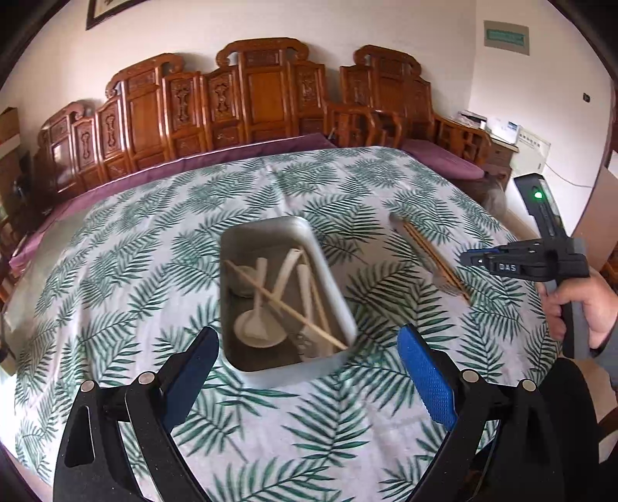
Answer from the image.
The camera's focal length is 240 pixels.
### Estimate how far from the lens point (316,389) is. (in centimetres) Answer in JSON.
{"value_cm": 21.2}

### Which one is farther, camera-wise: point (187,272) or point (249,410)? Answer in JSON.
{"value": "point (187,272)"}

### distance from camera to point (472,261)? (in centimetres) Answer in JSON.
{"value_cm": 25.5}

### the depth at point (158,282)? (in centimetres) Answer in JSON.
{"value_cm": 30.8}

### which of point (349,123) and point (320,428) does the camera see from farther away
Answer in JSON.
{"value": "point (349,123)"}

